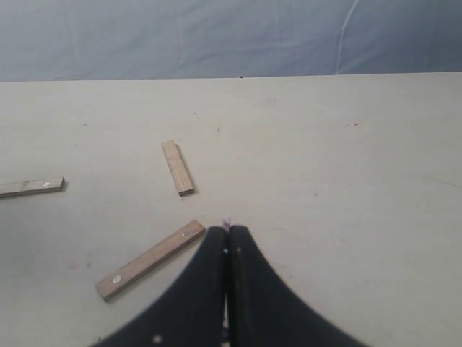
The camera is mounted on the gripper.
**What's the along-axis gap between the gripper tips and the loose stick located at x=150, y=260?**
roughly 17.6 cm

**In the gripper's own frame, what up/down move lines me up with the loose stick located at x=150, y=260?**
down by 13.1 cm

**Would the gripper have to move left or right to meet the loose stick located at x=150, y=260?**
left

